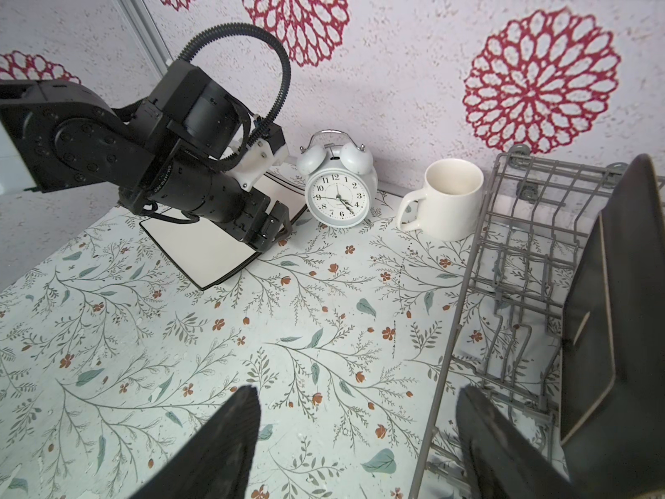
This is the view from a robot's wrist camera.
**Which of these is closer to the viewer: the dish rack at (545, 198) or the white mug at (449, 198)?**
The white mug.

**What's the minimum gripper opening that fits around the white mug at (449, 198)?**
Around 9.1 cm.

